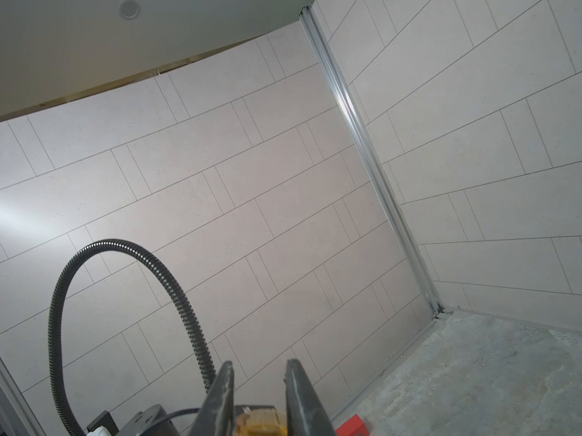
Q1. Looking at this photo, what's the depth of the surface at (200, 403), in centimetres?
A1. It's roughly 54.3 centimetres from the lens.

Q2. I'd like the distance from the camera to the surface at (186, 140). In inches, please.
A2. Roughly 23.7 inches.

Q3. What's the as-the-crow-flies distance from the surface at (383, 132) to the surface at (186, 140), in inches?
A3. 21.1 inches or so.

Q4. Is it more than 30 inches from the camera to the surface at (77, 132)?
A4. no

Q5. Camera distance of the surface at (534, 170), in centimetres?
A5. Looks like 51.5 centimetres.

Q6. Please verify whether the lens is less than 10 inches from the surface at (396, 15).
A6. no

